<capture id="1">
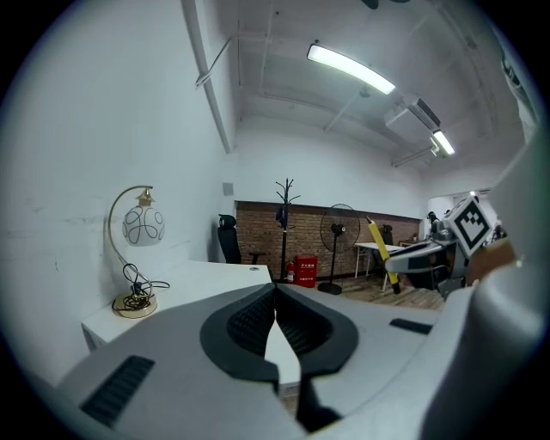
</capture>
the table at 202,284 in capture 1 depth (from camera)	1.9 ft
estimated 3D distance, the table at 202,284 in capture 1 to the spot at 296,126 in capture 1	9.7 ft
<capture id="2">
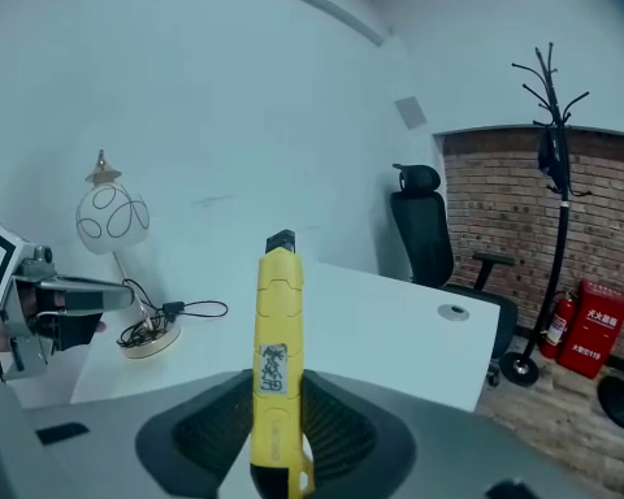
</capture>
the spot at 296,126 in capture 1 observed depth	7.6 ft
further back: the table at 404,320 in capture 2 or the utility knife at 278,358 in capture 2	the table
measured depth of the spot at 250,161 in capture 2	1.9 ft
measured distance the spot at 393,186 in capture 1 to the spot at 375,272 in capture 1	7.7 ft
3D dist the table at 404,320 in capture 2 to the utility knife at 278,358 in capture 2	1.2 ft
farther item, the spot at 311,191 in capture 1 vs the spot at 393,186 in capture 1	the spot at 393,186 in capture 1
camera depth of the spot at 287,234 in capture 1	7.7 ft
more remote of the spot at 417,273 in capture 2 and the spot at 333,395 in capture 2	the spot at 417,273 in capture 2
